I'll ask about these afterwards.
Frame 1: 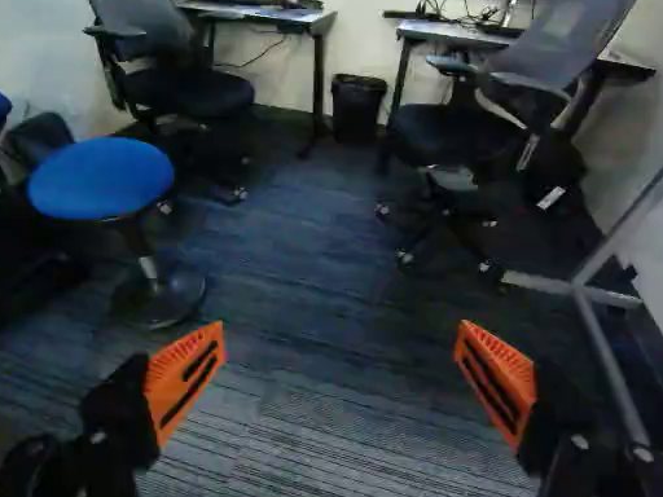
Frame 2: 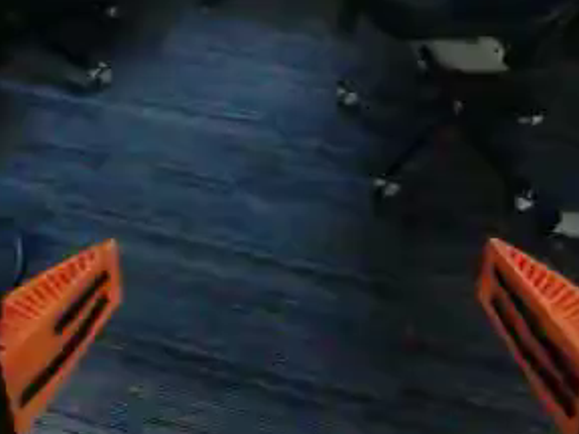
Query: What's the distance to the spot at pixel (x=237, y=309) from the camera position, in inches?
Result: 41.5
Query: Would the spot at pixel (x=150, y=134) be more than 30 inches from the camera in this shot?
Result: yep
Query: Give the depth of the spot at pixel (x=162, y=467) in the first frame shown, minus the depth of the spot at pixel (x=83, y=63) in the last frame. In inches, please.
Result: -25.6
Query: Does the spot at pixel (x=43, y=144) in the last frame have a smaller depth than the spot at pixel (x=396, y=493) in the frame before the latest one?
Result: nope
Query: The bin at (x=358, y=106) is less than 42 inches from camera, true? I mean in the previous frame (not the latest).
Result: nope
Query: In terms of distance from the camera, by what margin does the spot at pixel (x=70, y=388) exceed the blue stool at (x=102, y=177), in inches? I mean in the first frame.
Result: 5.5
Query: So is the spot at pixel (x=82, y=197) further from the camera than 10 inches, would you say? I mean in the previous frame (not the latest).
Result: yep
